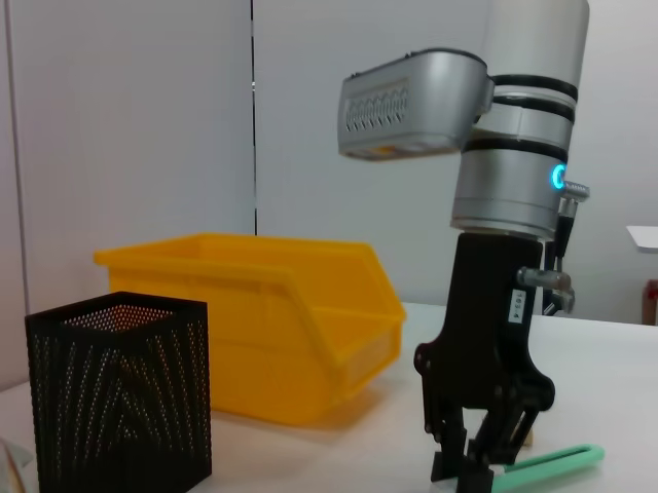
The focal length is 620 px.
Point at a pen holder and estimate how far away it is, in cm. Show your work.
Location: (119, 380)
Edge pixels: (32, 396), (208, 391)
Size in the image = √((208 - 32)² + (396 - 391)²) = 176 px
Actual size ≈ 9.7 cm
Depth = focal length · actual size / size in the image = 620 · 9.7 / 176 = 34.2 cm
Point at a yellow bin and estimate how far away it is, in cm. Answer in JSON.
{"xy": [306, 313], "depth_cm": 42.2}
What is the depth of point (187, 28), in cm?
75.0
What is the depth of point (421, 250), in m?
0.858
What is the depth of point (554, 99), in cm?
30.2
